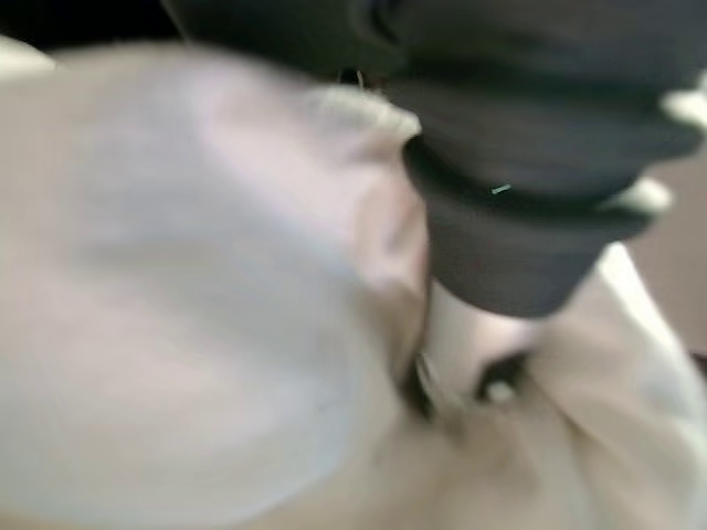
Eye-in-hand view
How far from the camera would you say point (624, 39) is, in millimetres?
74
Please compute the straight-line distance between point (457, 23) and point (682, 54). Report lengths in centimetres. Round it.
5
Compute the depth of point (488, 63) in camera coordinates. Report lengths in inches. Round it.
3
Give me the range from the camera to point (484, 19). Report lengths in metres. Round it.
0.08
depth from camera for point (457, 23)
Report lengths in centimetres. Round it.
8
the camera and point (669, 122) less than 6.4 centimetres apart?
nope
